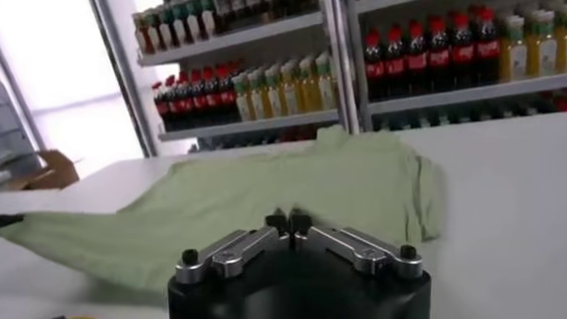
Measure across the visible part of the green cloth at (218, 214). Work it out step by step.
Physical size: about 57.1 cm
Endpoints: (31, 250), (436, 173)
Apparent size = sqrt((436 - 31)^2 + (250 - 173)^2) = 412 px
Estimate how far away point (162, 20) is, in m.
1.433
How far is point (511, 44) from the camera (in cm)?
102.9
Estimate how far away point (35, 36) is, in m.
2.480
